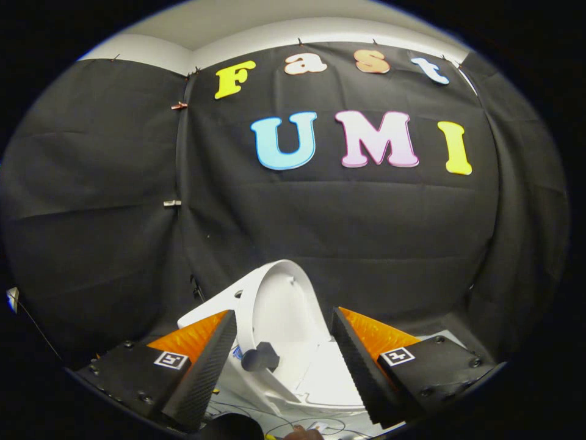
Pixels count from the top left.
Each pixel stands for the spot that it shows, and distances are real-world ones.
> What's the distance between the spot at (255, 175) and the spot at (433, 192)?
The 3D distance between the spot at (255, 175) and the spot at (433, 192) comes to 82.1 centimetres.
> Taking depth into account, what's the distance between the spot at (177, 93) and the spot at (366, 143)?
Measured in 3D, the distance from the spot at (177, 93) to the spot at (366, 143) is 146.7 centimetres.
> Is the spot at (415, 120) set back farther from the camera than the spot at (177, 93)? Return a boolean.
False
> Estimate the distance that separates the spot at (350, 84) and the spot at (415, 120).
The distance from the spot at (350, 84) to the spot at (415, 120) is 40.9 centimetres.
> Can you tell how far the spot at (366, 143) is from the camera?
Relative to the camera, the spot at (366, 143) sits at a depth of 79.0 centimetres.
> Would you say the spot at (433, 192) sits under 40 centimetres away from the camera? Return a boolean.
False
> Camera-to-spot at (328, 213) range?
The spot at (328, 213) has a depth from the camera of 84.4 centimetres.
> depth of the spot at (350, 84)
The range from the camera to the spot at (350, 84) is 80.2 centimetres.
